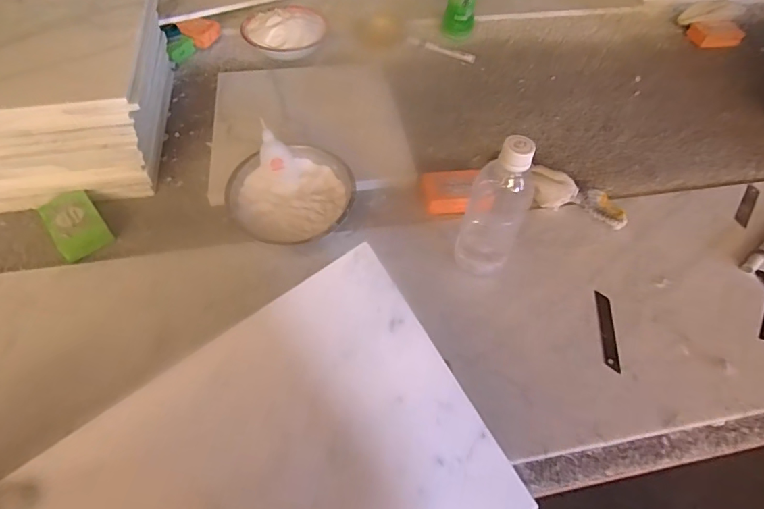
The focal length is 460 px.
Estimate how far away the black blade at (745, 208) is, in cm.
69.3
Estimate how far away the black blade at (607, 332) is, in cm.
55.6
